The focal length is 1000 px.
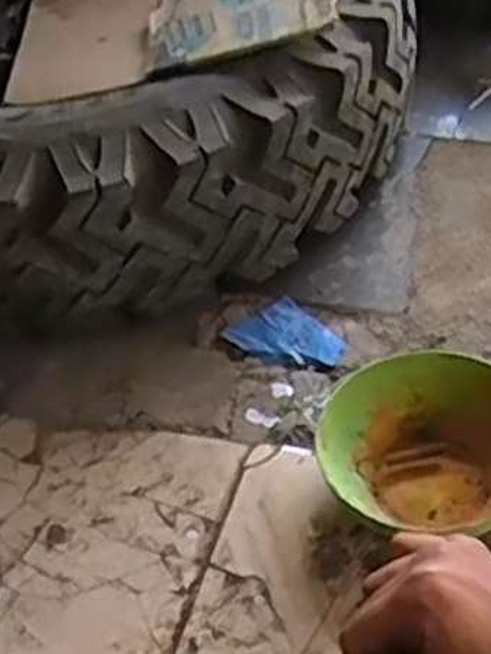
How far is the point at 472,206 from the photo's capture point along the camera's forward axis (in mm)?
1129

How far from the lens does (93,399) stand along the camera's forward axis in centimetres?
101.1

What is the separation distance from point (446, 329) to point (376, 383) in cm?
13.6

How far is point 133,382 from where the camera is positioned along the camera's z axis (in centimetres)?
101.4

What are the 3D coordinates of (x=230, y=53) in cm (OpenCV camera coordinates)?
(-1.2, -26.0, 98.1)

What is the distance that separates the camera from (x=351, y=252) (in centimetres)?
109.5

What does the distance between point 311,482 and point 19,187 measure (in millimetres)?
368

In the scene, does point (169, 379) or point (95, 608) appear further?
point (169, 379)

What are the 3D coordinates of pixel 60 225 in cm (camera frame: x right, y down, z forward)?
(-16.3, -9.0, 92.4)

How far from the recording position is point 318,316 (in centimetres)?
104.5

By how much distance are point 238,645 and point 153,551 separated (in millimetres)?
122

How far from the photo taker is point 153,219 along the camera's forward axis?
3.086 ft

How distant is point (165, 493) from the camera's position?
919 mm

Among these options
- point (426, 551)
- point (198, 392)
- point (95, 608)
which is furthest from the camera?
point (198, 392)

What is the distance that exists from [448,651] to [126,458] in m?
0.59

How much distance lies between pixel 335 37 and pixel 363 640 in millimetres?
708

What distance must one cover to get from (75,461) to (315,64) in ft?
1.46

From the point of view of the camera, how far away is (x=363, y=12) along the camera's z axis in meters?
1.03

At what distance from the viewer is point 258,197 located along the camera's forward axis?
3.181ft

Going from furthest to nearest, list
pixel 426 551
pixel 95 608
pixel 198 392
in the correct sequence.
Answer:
pixel 198 392, pixel 95 608, pixel 426 551

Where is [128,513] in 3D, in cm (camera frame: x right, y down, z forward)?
(-10.4, 16.9, 91.0)

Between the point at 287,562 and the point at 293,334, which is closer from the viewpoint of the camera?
the point at 287,562
